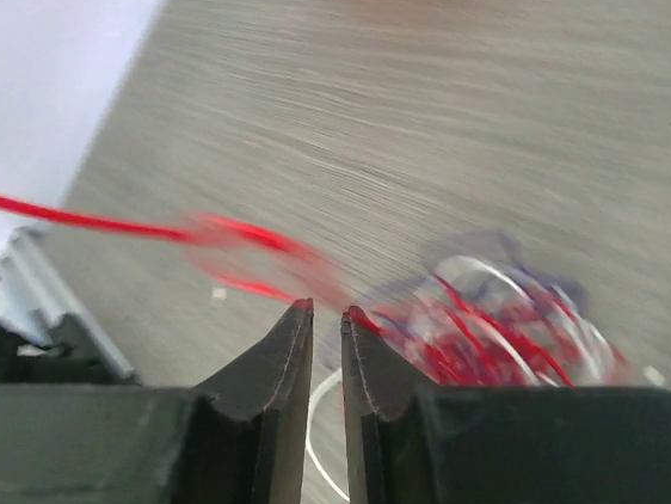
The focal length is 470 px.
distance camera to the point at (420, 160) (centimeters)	28.9
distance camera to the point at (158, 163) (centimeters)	45.7
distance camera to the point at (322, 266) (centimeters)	30.8
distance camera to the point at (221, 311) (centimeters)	35.0
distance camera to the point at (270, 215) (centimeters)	34.9
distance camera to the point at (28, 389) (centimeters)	3.5
